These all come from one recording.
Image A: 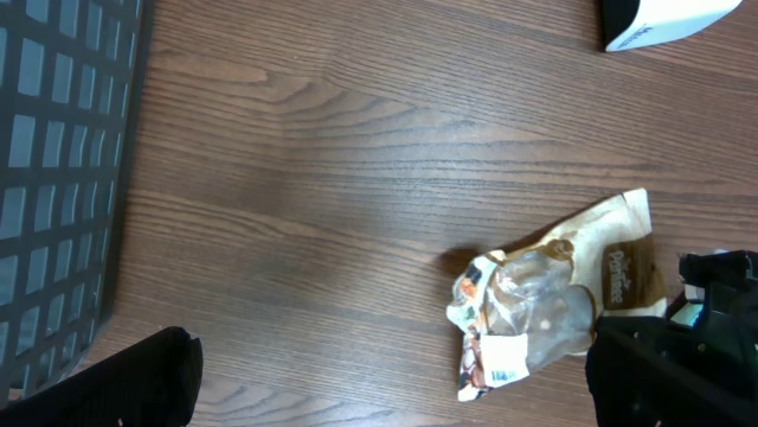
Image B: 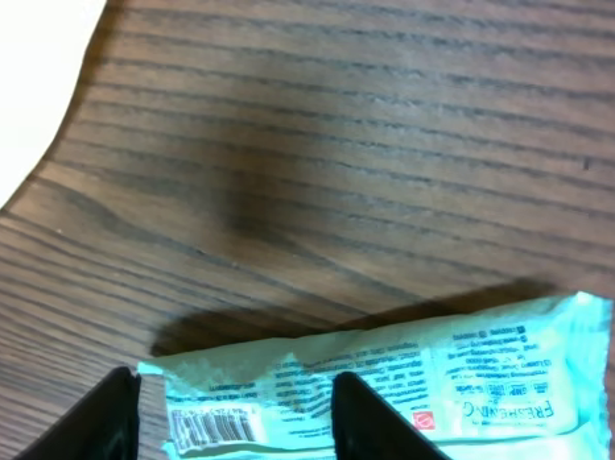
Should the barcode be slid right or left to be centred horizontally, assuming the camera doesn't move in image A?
left
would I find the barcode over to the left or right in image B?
left
